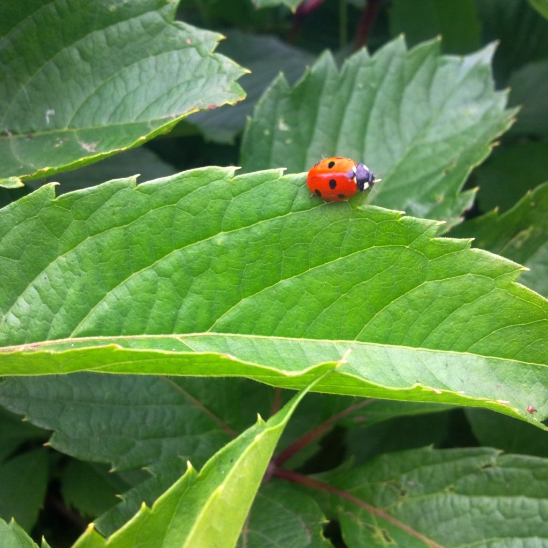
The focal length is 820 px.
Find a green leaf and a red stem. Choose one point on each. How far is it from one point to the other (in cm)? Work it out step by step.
Green leaf: at (388, 123), depth ≈ 11.0 cm
Red stem: at (317, 433), depth ≈ 10.2 cm
Offset in the image plane ≈ 4.1 cm
Depth offset = 11.0 - 10.2 = 0.8 cm
Total distance = √(offset in the image plane² + depth offset²) = √(4.1² + 0.8²) = 4.2 cm
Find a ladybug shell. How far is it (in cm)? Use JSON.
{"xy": [333, 179], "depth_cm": 8.5}
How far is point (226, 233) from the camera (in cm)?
8.3
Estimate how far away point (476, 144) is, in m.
0.107
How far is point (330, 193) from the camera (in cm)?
8.4
